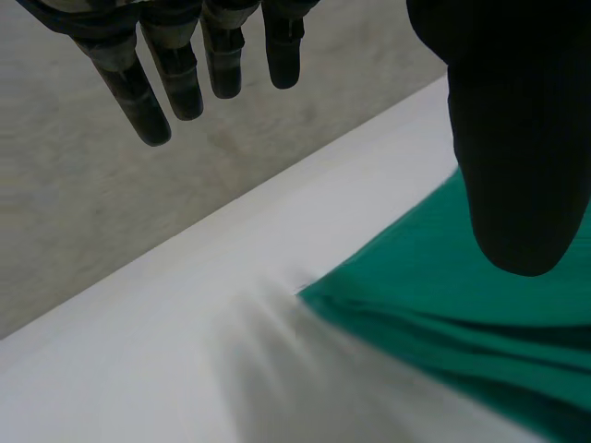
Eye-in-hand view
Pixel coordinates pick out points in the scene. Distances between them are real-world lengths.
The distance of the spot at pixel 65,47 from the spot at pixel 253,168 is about 34.2cm.
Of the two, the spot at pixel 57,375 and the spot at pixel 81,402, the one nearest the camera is the spot at pixel 81,402.
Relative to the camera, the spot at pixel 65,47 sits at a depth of 53.3cm.
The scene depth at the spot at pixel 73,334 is 45.2cm.
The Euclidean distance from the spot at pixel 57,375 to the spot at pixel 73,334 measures 7.7cm.
